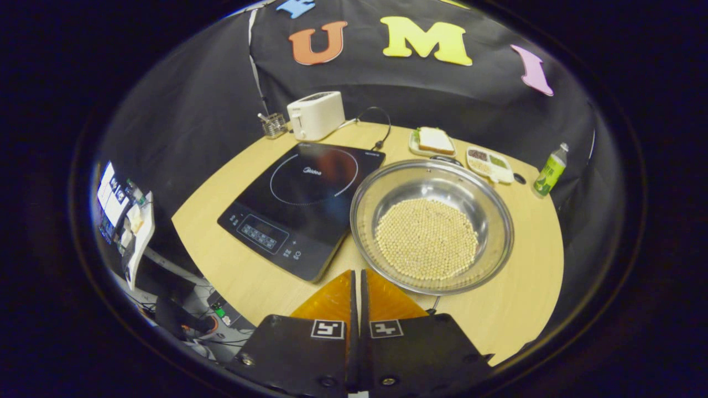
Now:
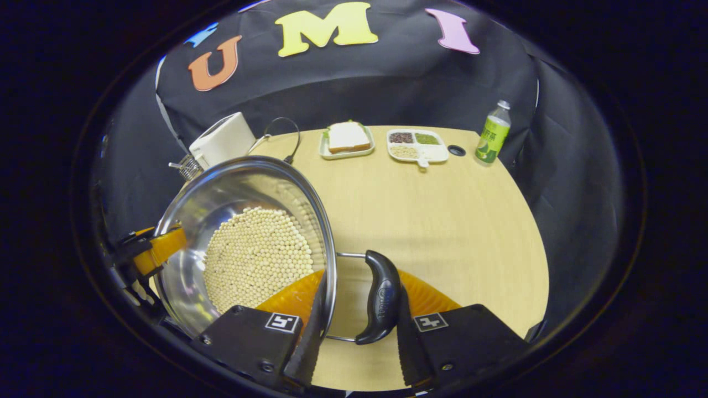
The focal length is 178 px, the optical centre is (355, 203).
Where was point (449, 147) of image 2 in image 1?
[514, 174]
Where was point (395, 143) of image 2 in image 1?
[473, 157]
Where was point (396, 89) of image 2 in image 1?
[481, 112]
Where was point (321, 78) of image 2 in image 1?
[419, 84]
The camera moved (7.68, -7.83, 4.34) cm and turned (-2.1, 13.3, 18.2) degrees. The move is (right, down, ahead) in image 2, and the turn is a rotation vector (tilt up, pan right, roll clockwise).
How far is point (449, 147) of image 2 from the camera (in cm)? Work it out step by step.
Same point in image 1: (514, 174)
Lens distortion: too large to triangulate
Depth by eye ~ 44.7 cm
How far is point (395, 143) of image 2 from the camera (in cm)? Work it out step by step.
Same point in image 1: (473, 157)
Lens distortion: too large to triangulate
Depth by eye ~ 46.1 cm
